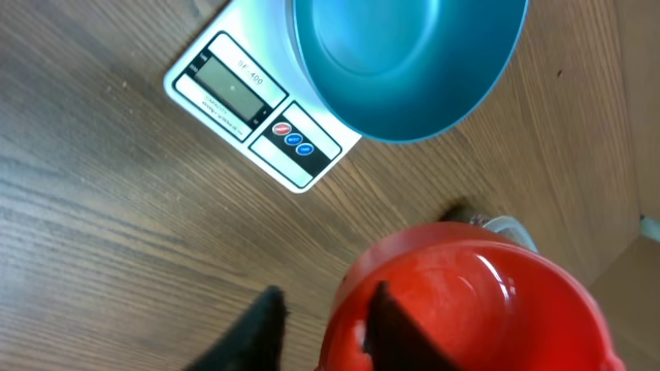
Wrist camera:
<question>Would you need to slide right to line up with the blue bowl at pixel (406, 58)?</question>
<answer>Yes</answer>
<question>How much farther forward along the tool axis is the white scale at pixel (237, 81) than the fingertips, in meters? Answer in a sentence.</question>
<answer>Measured along the approach axis, the fingertips are short of the white scale at pixel (237, 81) by 0.188 meters.</answer>
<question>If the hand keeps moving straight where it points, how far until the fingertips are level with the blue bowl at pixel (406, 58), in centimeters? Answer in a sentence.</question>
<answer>For the fingertips to be even with the blue bowl at pixel (406, 58), the arm must advance 22.4 centimeters.</answer>
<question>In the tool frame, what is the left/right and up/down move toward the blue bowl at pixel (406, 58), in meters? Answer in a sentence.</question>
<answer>The alignment correction needed for the blue bowl at pixel (406, 58) in gripper coordinates is 0.063 meters right and 0.046 meters up.</answer>
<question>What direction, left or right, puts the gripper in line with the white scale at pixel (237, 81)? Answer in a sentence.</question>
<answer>In the photo, the white scale at pixel (237, 81) is found to the left of the gripper.</answer>
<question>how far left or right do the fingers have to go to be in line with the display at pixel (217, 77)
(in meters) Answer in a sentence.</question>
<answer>With respect to the gripper tips, the lateral displacement of the display at pixel (217, 77) is 0.083 meters left.</answer>
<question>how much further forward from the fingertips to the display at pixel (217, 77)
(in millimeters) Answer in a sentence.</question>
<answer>Moving straight along its axis, the tool tip reaches the level of the display at pixel (217, 77) after 182 millimeters.</answer>
